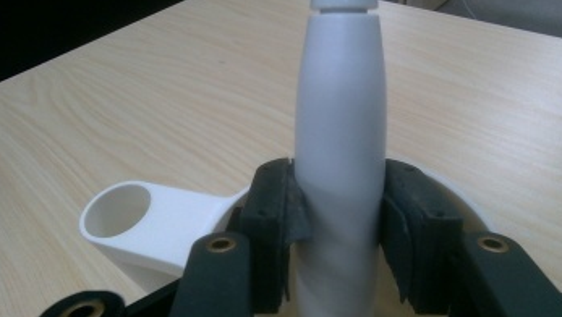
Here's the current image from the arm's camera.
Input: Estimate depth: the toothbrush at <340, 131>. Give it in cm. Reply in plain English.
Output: The toothbrush at <340, 131> appears at a camera distance of 8.0 cm.
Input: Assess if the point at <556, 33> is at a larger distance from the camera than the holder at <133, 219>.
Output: Yep.
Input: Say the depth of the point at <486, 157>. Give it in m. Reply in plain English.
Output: Looking through the camera, the point at <486, 157> is about 0.225 m away.
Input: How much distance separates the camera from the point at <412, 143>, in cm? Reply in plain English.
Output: From the viewpoint of this photo, the point at <412, 143> is 24.4 cm away.
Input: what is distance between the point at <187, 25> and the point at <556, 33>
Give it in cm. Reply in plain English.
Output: Between the point at <187, 25> and the point at <556, 33>, the distance is 158.7 cm.
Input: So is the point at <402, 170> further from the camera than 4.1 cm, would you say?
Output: Yep.
